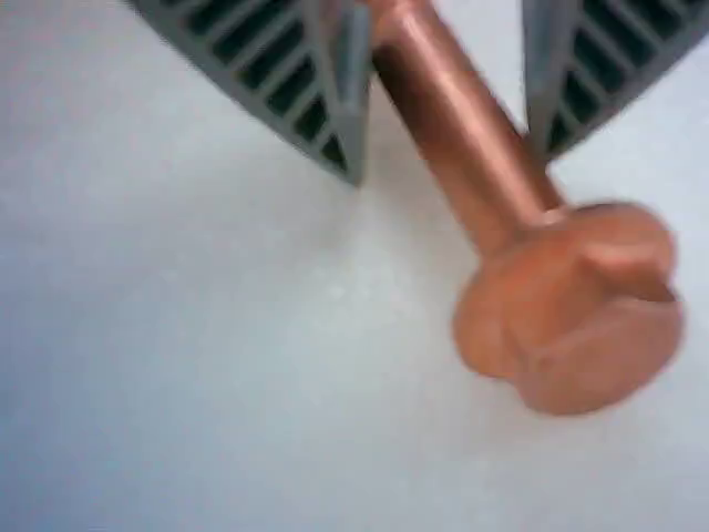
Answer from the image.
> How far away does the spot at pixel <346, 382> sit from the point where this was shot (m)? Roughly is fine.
Around 0.16 meters.
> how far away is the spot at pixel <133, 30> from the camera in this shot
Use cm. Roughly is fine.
12 centimeters or so.
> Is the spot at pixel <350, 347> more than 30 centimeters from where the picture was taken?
no
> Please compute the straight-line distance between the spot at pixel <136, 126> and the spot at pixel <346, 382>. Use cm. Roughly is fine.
approx 10 centimeters
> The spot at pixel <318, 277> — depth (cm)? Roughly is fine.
It's roughly 15 centimeters from the lens.
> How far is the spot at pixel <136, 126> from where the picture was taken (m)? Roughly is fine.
The depth is 0.13 meters.
